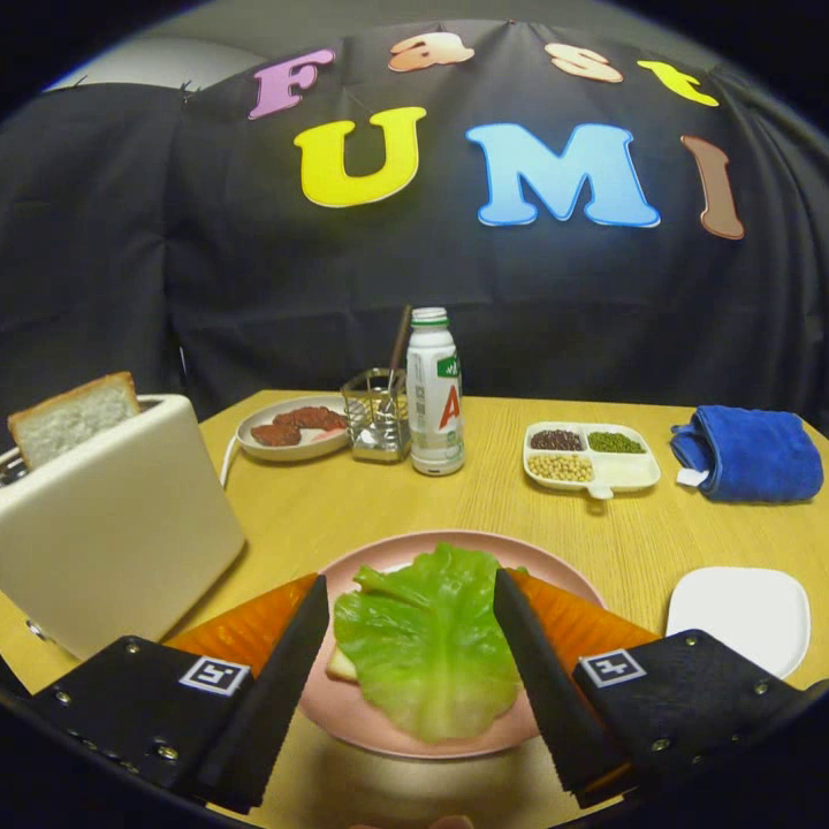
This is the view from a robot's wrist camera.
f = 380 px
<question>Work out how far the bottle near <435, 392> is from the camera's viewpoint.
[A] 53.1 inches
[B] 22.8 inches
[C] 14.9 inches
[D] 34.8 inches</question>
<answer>C</answer>
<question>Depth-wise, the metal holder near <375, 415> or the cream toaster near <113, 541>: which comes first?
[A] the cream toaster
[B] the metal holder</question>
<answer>A</answer>
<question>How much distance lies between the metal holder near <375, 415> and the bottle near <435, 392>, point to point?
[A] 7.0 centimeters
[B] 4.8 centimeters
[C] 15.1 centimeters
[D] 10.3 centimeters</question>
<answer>D</answer>
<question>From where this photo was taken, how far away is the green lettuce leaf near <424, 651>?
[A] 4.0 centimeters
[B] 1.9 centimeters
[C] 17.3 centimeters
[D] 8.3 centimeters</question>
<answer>C</answer>
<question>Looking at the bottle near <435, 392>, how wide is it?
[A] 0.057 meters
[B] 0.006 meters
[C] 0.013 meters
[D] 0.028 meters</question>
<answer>A</answer>
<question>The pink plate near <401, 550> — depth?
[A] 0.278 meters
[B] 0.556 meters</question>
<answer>A</answer>
